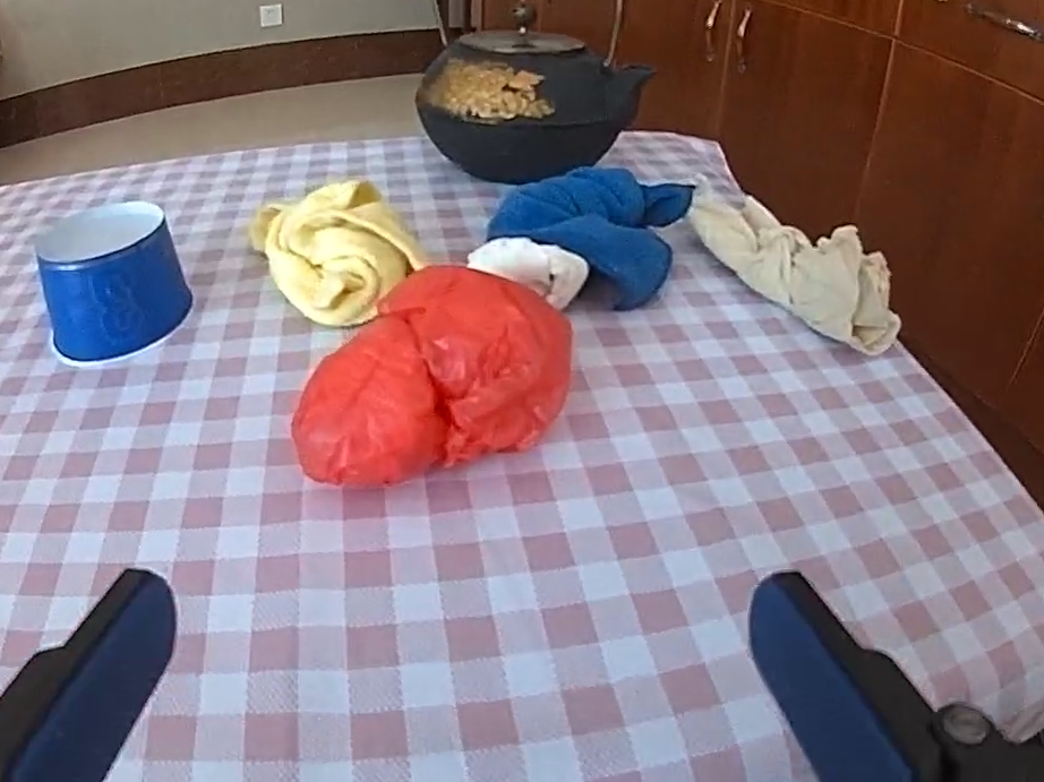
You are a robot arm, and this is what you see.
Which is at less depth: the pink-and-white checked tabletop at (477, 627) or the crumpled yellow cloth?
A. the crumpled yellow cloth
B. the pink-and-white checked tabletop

B.

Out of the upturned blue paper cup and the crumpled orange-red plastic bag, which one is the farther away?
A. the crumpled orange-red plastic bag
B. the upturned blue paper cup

B.

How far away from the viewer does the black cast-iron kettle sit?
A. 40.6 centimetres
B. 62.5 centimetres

A.

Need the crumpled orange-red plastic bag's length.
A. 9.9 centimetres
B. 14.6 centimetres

A.

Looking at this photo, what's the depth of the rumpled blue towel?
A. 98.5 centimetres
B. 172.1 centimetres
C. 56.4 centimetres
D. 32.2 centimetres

D.

